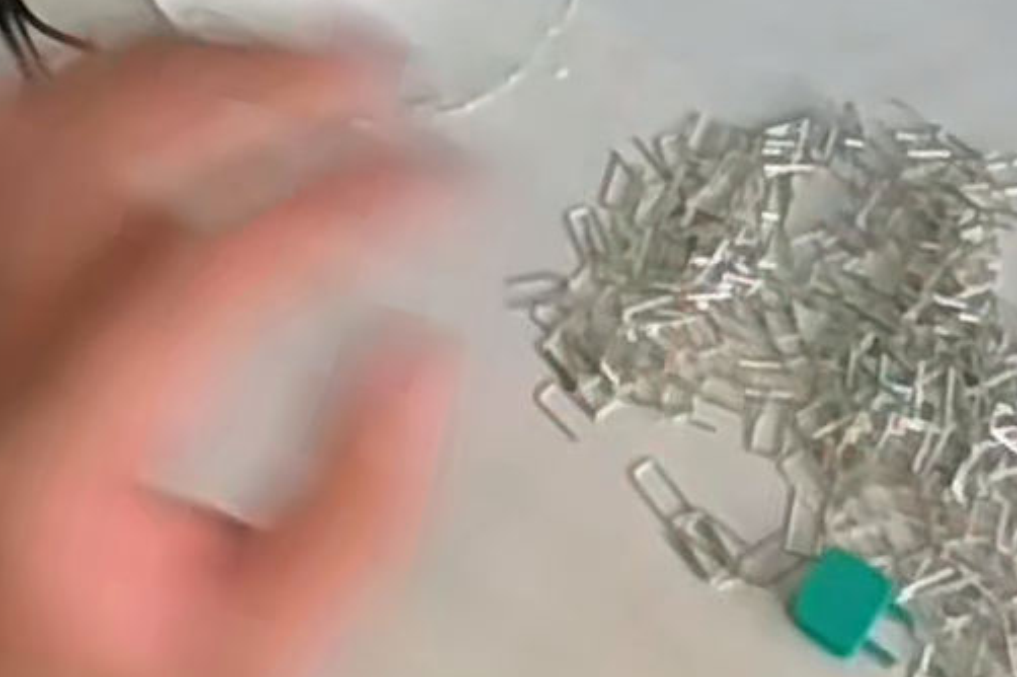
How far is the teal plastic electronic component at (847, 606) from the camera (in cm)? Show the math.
Edges: (787, 609), (904, 610)
Physical size ≈ 2.7 cm
Size in pixels = √((904 - 787)² + (610 - 609)²) = 117 px
Focal length ≈ 1540 px
Distance from the camera = focal length · physical size / size in pixels = 1540 · 2.7 / 117 = 35.5 cm
